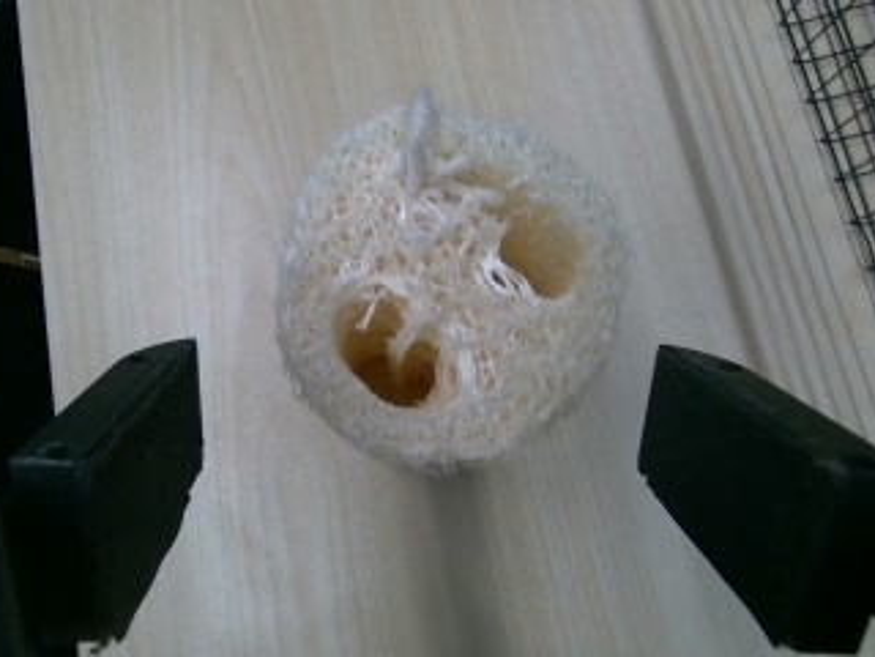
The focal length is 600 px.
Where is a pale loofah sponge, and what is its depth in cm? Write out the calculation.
Location: (449, 321)
Edges: (387, 455), (504, 122)
Apparent span = √((504 - 387)² + (455 - 122)²) = 353 px
True span ≈ 5.8 cm
Depth = focal length × true span / apparent span = 600 × 5.8 / 353 = 9.9 cm
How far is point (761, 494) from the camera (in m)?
0.072
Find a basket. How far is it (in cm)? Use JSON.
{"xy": [870, 176], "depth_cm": 17.2}
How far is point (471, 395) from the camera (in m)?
0.098
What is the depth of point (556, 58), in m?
0.188
